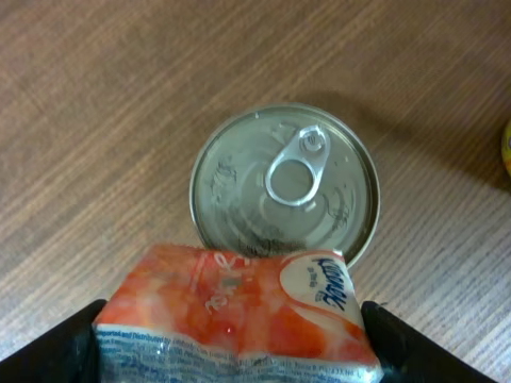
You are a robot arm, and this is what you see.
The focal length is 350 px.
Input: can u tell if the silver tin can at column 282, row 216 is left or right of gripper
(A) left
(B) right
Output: B
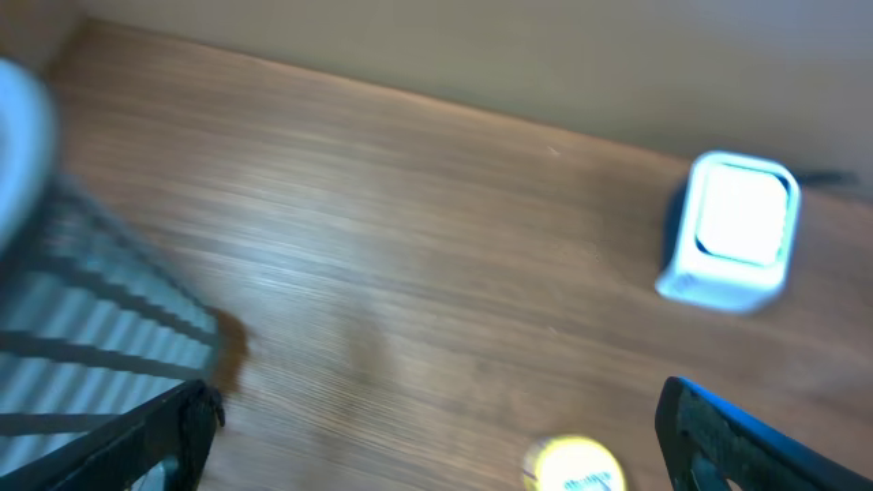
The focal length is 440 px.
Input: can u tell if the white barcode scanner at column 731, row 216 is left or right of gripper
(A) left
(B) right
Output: B
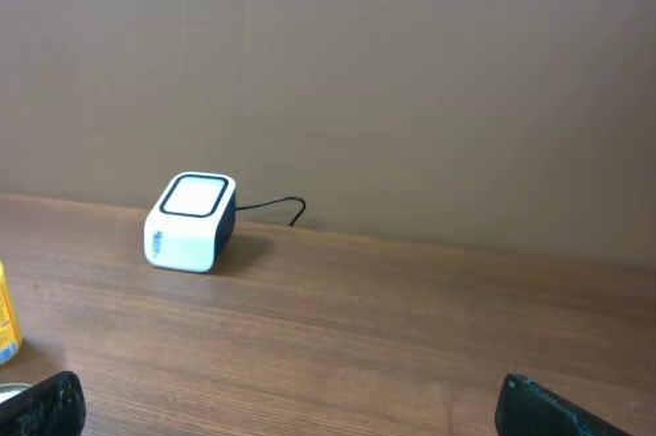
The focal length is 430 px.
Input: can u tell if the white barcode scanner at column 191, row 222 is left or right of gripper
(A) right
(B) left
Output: B
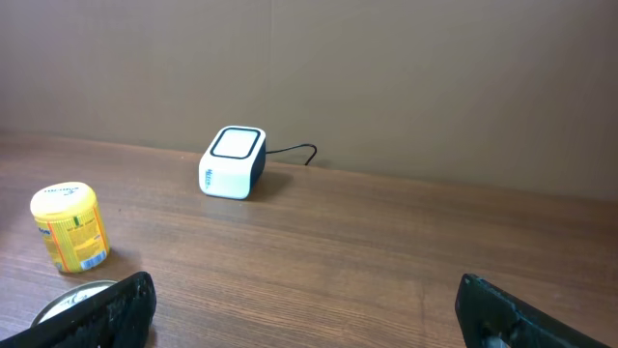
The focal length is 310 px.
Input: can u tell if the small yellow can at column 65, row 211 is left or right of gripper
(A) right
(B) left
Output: B
